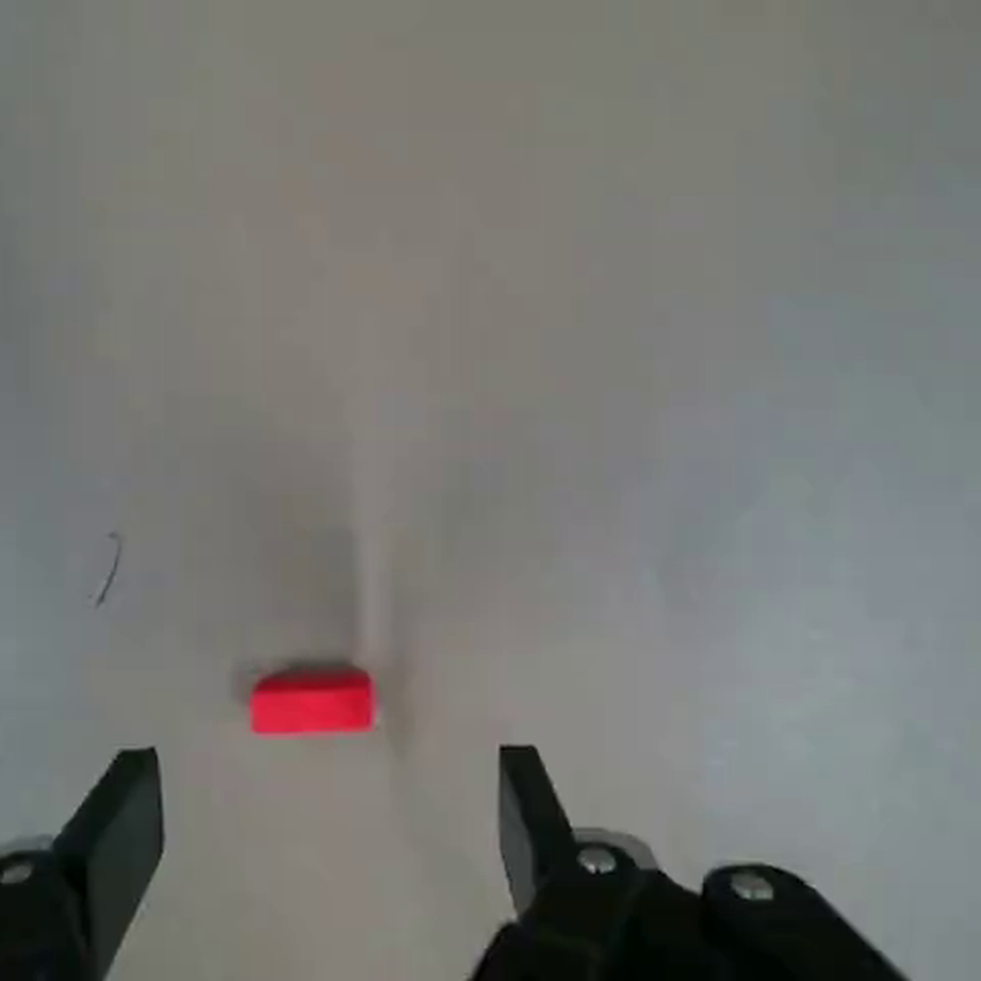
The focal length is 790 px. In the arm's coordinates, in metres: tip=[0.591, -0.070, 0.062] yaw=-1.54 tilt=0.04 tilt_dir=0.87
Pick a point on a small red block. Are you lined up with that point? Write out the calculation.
Small red block: at (301, 699)
Spot straight below the gripper: (351, 691)
Error right in the image: about -0.013 m
Error up in the image: about -0.003 m
Image right, in the arm's axes = (cos(yaw), sin(yaw)) = (cos(-1.54), sin(-1.54)) = (0.031, -1.000)
Image up, in the arm's axes = (-sin(yaw), cos(yaw)) = (1.000, 0.031)
Move = error right * image right + error up * image up = -0.013 * (0.031, -1.000) + (-0.003) * (1.000, 0.031) = (-0.003, 0.013) m
Target = tip + move = (0.591, -0.070) + (-0.003, 0.013) = (0.588, -0.057) m
Length of the move = sqrt((-0.003)^2 + 0.013^2) = 0.013 m
Lined up (within 0.02 m)? 0.013 < 0.02, so yes
